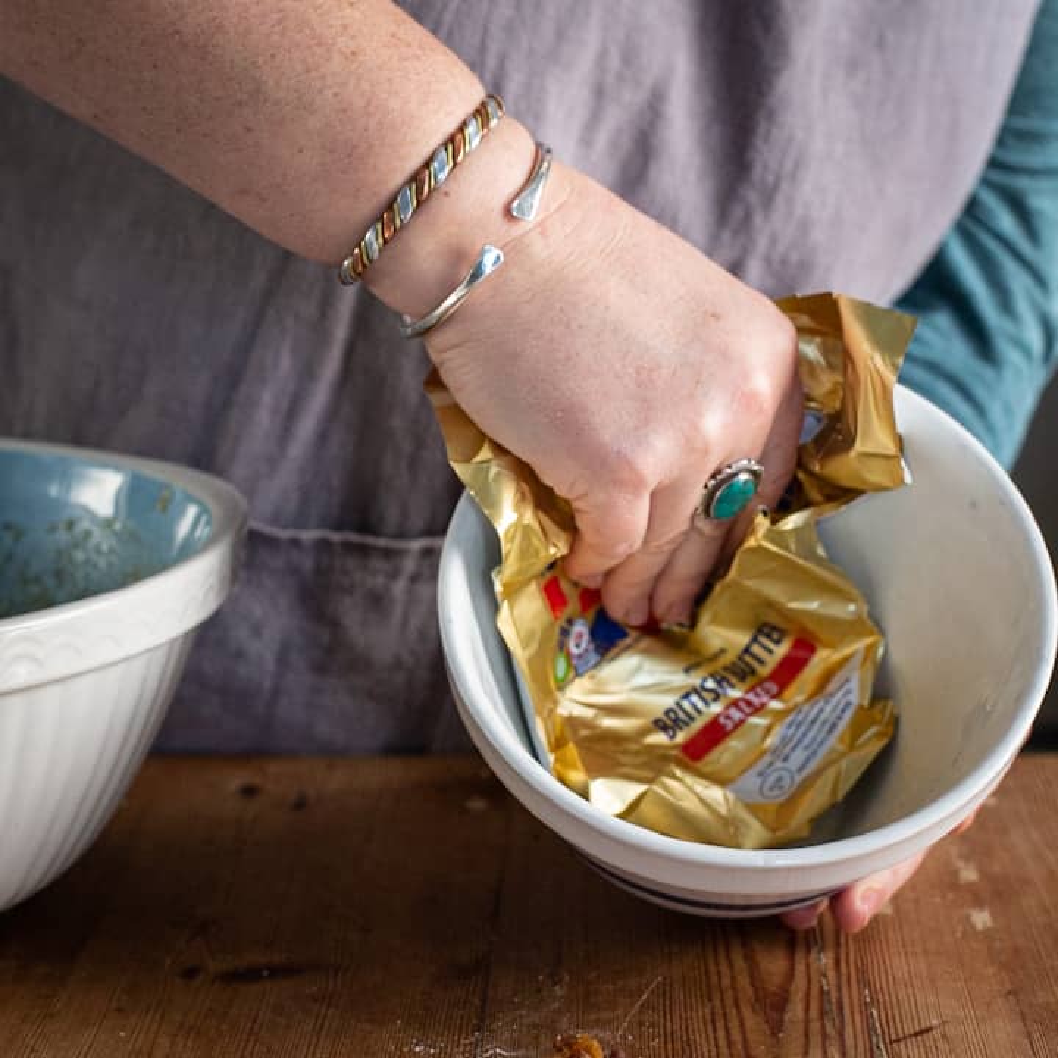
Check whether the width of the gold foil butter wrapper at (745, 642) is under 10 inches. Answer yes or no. yes
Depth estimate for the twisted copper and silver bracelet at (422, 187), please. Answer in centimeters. The camera is 52.3 centimeters from the twisted copper and silver bracelet at (422, 187).
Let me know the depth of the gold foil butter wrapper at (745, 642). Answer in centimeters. Around 60.4 centimeters.
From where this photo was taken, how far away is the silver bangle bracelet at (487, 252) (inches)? The camera is 20.9 inches from the silver bangle bracelet at (487, 252).
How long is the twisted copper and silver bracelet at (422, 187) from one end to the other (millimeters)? It's about 61 millimeters long.
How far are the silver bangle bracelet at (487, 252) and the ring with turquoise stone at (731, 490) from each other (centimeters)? Just about 9.6 centimeters.
